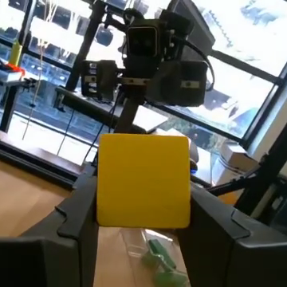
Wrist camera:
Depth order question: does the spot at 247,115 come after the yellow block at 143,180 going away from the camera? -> yes
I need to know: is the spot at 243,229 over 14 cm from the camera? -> no
